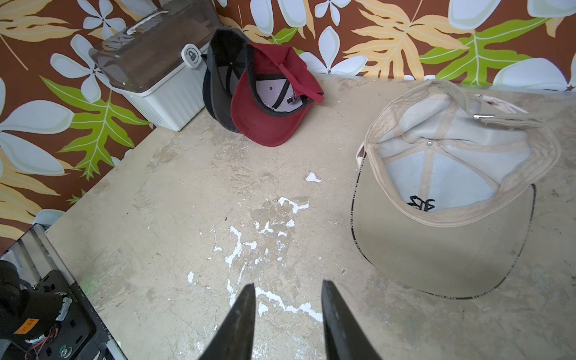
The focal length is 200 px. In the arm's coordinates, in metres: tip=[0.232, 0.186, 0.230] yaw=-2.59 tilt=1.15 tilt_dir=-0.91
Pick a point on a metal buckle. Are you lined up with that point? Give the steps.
Metal buckle: at (482, 116)
Where the gripper would land if lowered vertically: (326, 331)
Offset right in the picture: about 0.244 m
Offset up in the picture: about 0.216 m
Picture right, in the arm's axes = (cos(yaw), sin(yaw)) = (cos(-2.59), sin(-2.59)) = (-0.852, -0.524)
Picture up, in the arm's axes = (-sin(yaw), cos(yaw)) = (0.524, -0.852)
Move = offset right * picture right + offset up * picture up = 0.244 * (-0.852, -0.524) + 0.216 * (0.524, -0.852) = (-0.095, -0.312) m
Goal = tip + move = (0.232, 0.186) + (-0.095, -0.312) = (0.137, -0.126) m
Length of the move = sqrt((-0.095)^2 + (-0.312)^2) = 0.326 m
Lined up (within 0.02 m)? 0.326 >= 0.02, so no
